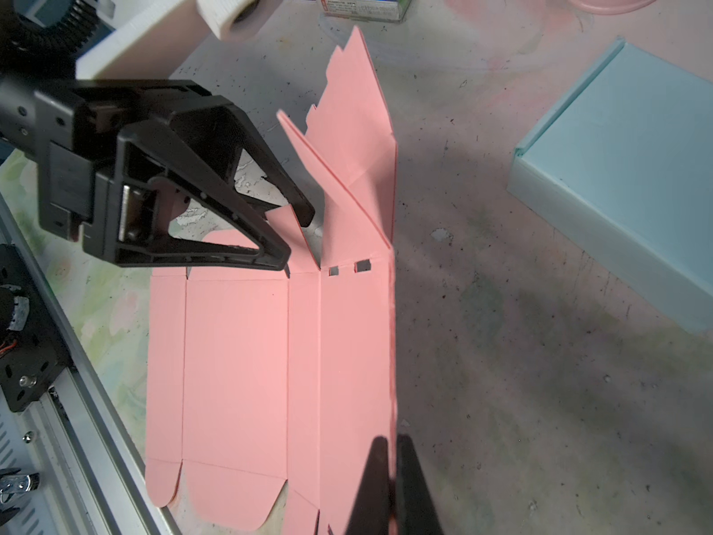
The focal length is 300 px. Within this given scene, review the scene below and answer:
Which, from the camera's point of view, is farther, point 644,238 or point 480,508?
point 480,508

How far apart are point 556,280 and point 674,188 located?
0.080 metres

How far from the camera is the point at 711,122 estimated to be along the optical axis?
15.9cm

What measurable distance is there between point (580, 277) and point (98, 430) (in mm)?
435

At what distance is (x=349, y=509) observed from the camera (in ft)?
0.425

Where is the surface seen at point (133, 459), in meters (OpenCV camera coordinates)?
(-0.196, 0.160, 0.284)

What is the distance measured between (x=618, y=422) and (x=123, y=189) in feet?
0.949

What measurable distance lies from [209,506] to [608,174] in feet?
1.182

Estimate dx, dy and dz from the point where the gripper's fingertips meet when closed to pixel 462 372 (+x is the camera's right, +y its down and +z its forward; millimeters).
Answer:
(68, 17, 117)

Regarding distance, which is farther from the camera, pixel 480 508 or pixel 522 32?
pixel 522 32

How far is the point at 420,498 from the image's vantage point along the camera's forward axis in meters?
0.066

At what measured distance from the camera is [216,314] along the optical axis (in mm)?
251

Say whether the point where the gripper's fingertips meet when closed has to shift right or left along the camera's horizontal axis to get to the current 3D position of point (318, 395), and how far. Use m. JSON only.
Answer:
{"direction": "left", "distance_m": 0.031}

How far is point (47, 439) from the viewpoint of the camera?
0.320 metres

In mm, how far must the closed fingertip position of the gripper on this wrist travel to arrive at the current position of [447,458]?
137

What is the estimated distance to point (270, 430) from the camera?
22.4 cm

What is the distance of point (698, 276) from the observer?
14.3 cm

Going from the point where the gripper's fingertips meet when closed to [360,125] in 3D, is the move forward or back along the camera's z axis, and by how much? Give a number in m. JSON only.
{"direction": "forward", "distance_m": 0.044}

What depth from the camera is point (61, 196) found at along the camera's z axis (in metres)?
0.144

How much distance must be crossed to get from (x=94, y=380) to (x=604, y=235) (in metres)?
0.457

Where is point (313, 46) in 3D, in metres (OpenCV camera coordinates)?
(-0.044, -0.227, 0.350)

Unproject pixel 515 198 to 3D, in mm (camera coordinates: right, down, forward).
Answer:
(127, -51, 228)

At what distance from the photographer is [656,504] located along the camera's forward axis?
0.153 meters

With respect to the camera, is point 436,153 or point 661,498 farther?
point 436,153

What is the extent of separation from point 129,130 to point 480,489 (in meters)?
0.258
